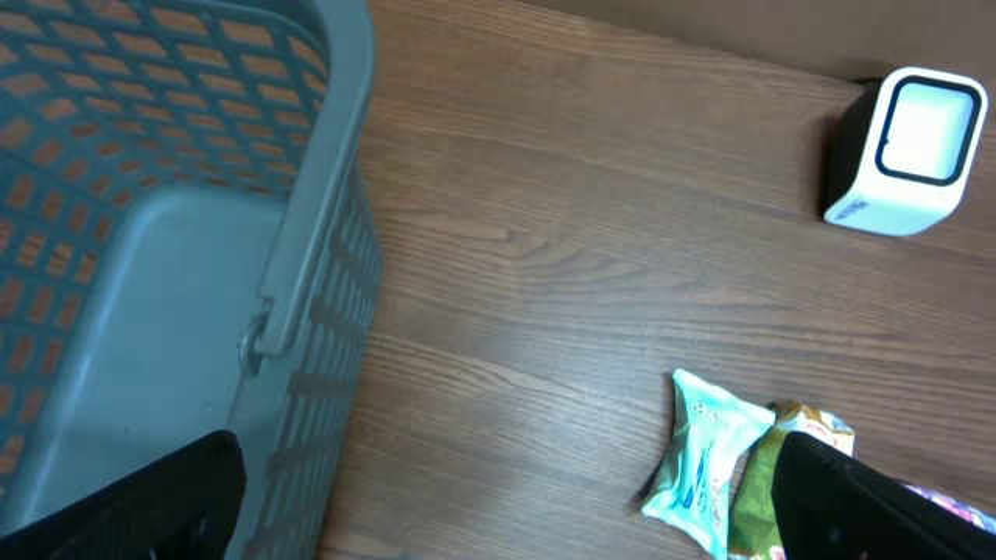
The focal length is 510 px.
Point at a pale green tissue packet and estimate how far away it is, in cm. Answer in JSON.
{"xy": [721, 422], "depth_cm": 40.5}
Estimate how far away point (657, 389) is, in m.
0.44
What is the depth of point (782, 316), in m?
0.46
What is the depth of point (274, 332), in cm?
17.0
